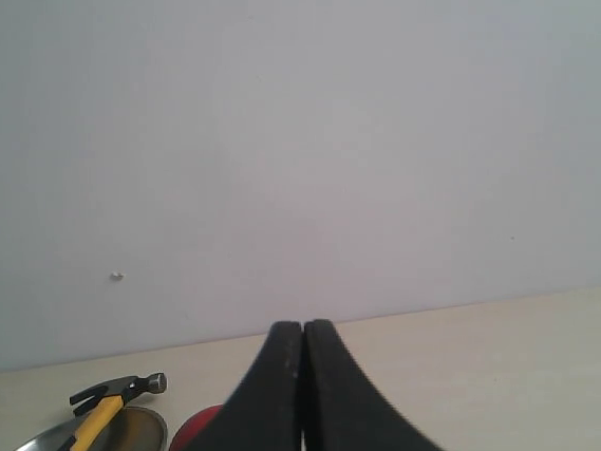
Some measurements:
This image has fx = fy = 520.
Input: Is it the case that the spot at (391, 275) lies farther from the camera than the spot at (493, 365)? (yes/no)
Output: yes
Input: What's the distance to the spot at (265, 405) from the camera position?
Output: 8.2 centimetres
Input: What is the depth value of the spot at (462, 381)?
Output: 53.0 centimetres
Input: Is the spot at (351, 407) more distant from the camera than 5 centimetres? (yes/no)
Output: yes
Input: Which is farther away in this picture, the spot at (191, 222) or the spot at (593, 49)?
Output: the spot at (191, 222)
